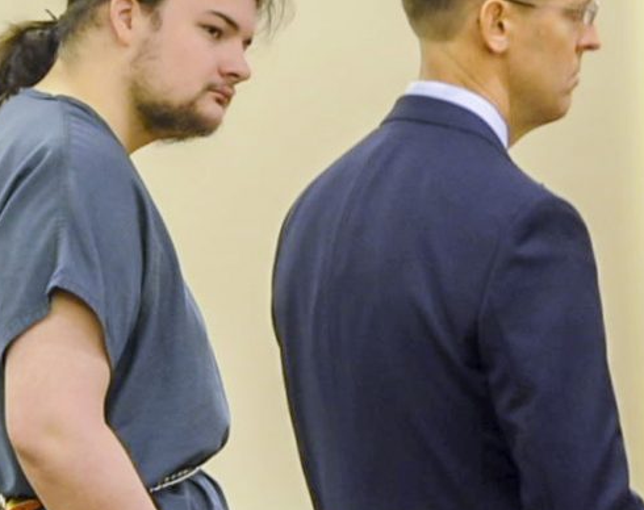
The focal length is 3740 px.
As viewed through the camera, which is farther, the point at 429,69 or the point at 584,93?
the point at 584,93

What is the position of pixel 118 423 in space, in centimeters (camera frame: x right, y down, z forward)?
(-19, 16, 359)

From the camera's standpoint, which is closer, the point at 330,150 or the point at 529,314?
the point at 529,314

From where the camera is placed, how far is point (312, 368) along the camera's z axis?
3678 mm

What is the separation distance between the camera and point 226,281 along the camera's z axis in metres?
8.36

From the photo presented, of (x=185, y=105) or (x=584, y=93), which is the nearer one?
(x=185, y=105)

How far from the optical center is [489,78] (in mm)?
3705

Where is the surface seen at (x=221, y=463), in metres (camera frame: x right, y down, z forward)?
(-0.23, 0.47, 8.42)

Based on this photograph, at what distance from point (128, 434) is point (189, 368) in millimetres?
103

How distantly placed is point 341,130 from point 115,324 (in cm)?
499

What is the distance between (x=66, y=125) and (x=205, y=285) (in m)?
4.72

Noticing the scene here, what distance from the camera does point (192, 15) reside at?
3.85m

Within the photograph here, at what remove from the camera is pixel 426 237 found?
3.47m

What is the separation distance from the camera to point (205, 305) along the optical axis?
8326 millimetres

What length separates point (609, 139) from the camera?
8844 mm

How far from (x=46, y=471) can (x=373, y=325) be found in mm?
335

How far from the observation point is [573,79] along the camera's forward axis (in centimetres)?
377

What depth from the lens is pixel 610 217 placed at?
886 cm

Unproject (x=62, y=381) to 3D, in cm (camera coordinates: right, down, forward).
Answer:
(-24, 12, 344)

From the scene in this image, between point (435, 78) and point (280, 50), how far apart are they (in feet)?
15.5

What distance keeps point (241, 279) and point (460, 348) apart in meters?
4.99
